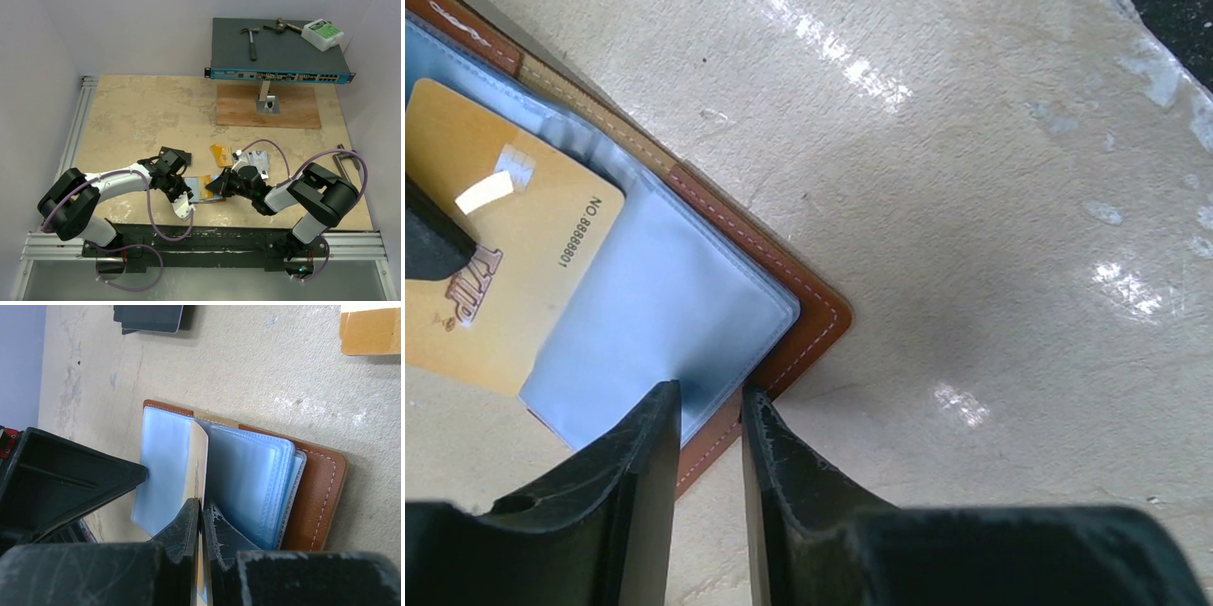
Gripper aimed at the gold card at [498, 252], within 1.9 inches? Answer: nope
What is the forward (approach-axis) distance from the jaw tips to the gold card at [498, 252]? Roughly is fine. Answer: 1 inch
